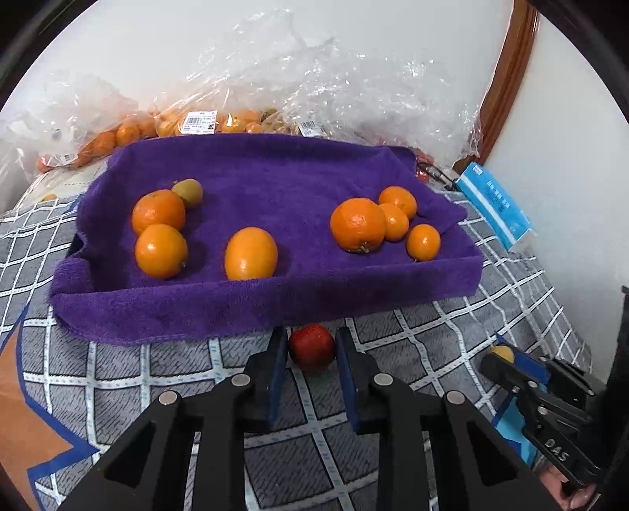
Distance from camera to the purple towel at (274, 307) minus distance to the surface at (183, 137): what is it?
-83 mm.
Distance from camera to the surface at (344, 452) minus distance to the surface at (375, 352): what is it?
-45 mm.
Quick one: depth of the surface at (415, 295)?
166 mm.
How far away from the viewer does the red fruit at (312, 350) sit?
111 mm.
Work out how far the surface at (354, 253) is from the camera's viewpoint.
187 mm.
